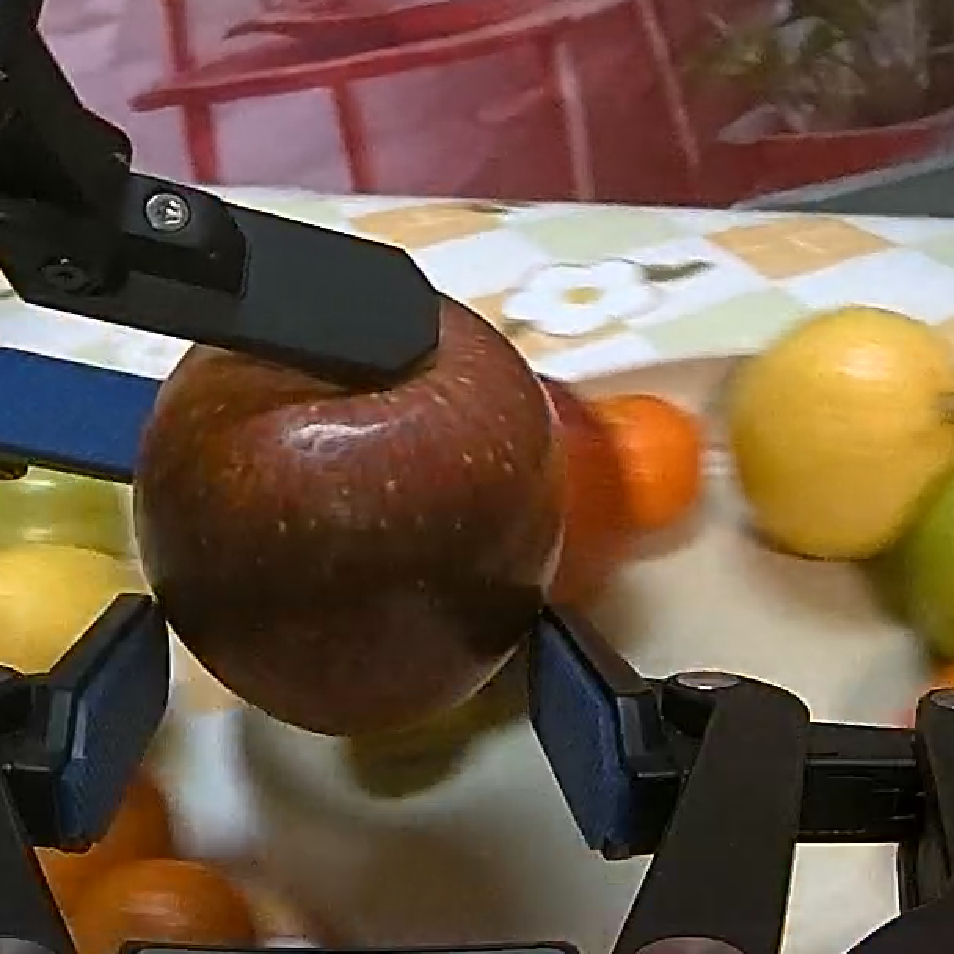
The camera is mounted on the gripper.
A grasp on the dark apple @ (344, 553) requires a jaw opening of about 5 cm.
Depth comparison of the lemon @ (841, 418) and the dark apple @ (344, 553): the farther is the lemon.
